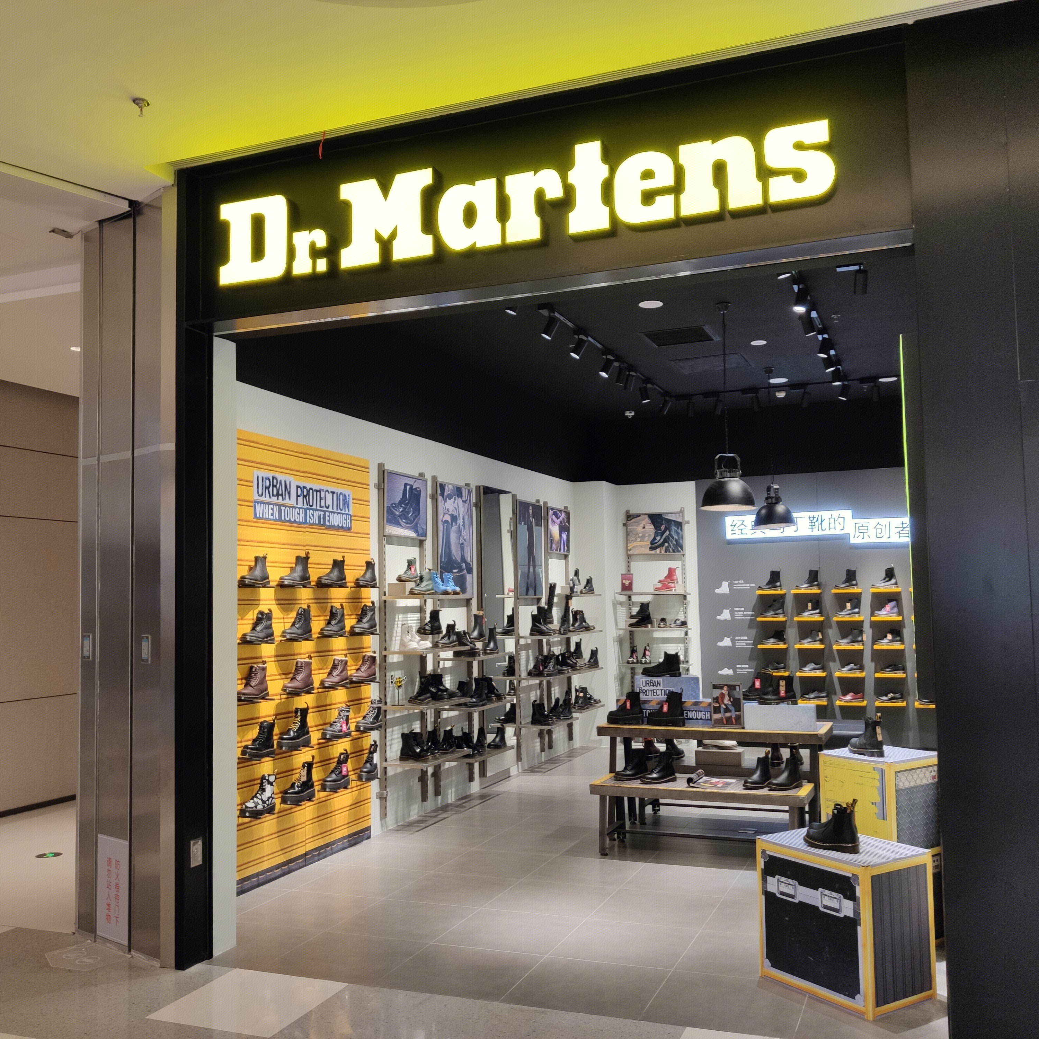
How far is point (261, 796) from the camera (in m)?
6.024
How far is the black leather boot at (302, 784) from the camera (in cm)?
632.9
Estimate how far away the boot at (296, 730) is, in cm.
631.6
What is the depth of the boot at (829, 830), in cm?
448.1
